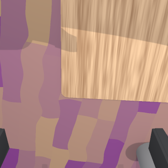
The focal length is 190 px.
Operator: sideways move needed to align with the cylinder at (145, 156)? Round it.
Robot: 9 centimeters to the right.
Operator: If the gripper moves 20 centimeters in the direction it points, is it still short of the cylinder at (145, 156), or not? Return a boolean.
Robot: False
